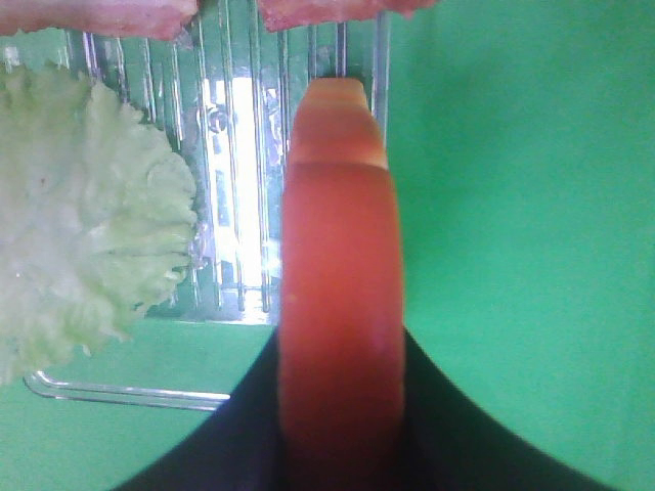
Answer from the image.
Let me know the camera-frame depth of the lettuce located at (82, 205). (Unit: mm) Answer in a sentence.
I'd estimate 200 mm.
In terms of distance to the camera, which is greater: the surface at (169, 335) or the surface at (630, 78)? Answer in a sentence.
The more distant is the surface at (169, 335).
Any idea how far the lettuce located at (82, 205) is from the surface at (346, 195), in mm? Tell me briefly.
~156 mm
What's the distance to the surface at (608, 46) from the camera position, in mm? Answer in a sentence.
The camera is 184 mm from the surface at (608, 46).
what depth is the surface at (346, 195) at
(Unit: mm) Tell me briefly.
Looks like 78 mm.
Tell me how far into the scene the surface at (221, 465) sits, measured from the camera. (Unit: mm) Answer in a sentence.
It's 64 mm away.
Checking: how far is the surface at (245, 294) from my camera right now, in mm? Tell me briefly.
Depth: 230 mm.
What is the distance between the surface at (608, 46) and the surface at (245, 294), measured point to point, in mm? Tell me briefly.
Straight line: 173 mm.
